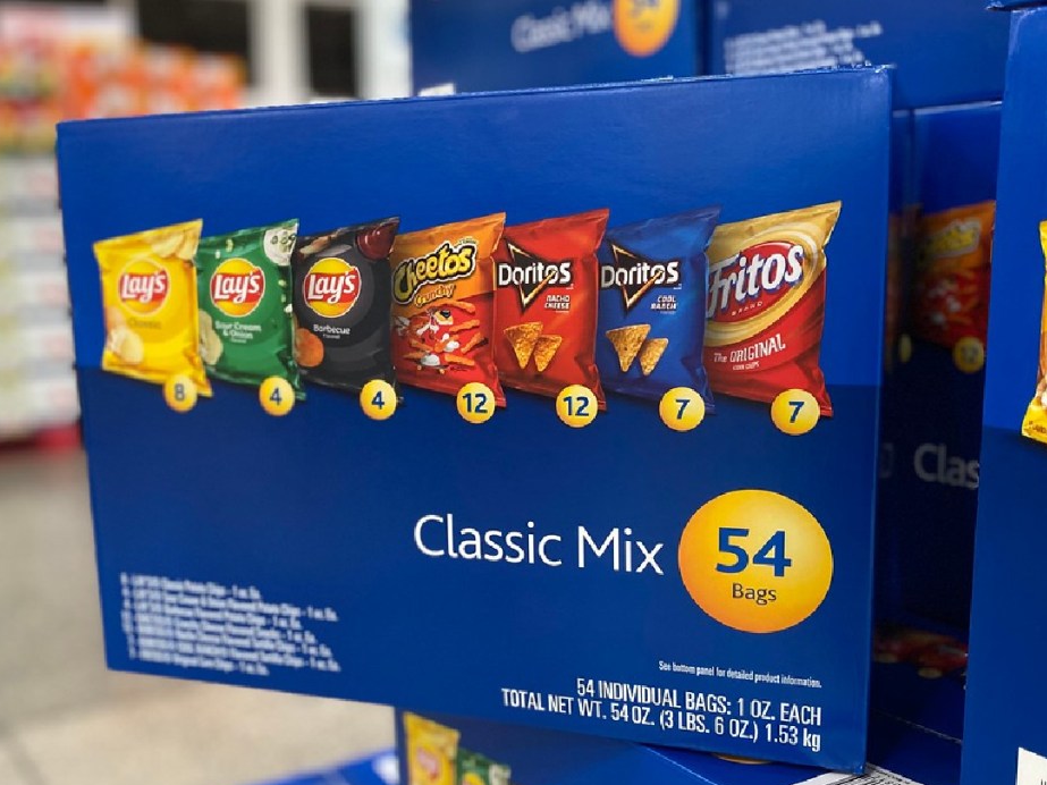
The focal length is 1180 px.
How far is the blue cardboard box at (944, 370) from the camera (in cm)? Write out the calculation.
Endpoints: (951, 105), (920, 627)
Actual size ≈ 34.8 cm
Size in the image = √((951 − 920)² + (627 − 105)²) = 523 px
Depth = focal length × actual size ÷ size in the image = 1180 × 34.8 ÷ 523 = 78.5 cm
